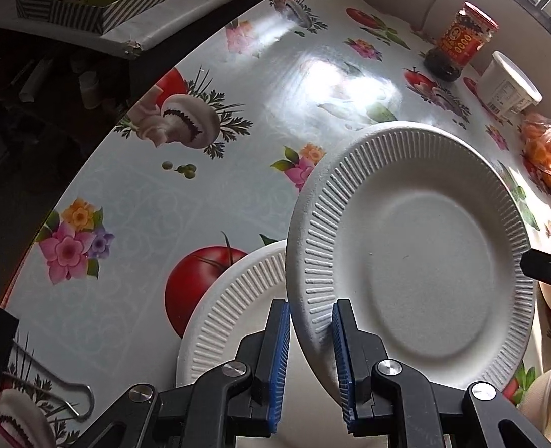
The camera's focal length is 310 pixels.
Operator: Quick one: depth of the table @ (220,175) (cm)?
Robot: About 21.6 cm.
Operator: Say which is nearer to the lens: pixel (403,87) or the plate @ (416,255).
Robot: The plate @ (416,255).
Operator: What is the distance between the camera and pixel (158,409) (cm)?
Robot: About 6.7 cm.
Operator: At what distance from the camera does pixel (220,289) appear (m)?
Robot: About 0.158 m.
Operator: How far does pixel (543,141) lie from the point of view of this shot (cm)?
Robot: About 35.1 cm.
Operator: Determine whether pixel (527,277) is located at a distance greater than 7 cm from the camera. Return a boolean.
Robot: True
